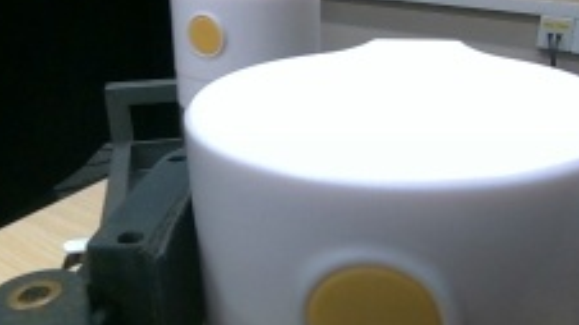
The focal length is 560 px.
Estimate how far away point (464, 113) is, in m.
0.072
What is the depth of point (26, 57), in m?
1.385
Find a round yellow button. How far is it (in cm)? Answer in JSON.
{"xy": [372, 308], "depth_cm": 6.1}
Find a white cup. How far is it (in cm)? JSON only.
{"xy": [411, 162], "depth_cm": 5.9}
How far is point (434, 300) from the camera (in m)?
0.060
